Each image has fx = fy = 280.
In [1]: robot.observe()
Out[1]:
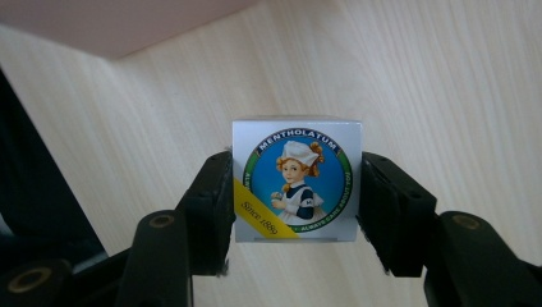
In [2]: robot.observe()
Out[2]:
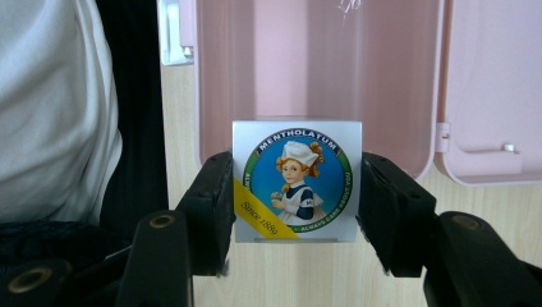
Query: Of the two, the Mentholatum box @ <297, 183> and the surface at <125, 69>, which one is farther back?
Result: The surface at <125, 69>
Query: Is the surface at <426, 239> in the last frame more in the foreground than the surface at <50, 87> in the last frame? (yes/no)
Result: Yes
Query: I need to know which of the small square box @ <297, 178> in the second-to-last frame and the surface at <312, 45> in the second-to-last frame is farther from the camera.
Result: The surface at <312, 45> in the second-to-last frame
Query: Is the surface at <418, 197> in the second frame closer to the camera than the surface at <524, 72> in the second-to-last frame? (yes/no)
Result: Yes
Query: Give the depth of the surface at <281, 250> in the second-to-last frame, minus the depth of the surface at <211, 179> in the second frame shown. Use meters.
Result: 0.177 m
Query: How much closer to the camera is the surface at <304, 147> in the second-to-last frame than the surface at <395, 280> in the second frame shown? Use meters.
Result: 0.244 m
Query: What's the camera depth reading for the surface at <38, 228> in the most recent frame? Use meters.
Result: Approx. 0.315 m
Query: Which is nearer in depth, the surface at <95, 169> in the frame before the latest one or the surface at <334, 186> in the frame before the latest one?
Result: The surface at <334, 186> in the frame before the latest one
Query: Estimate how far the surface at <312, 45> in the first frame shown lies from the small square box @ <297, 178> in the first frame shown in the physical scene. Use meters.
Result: Approx. 0.172 m
